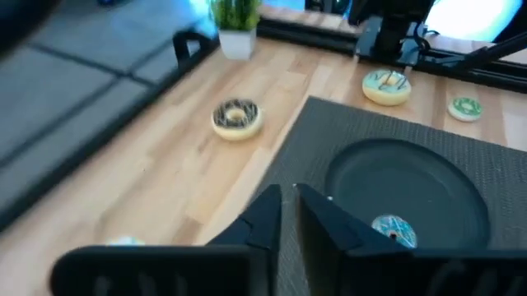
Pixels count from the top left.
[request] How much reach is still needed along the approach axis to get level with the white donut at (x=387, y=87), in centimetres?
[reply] About 38.9 centimetres.
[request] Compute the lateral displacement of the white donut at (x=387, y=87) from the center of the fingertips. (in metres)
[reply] 0.206 metres to the right, approximately.
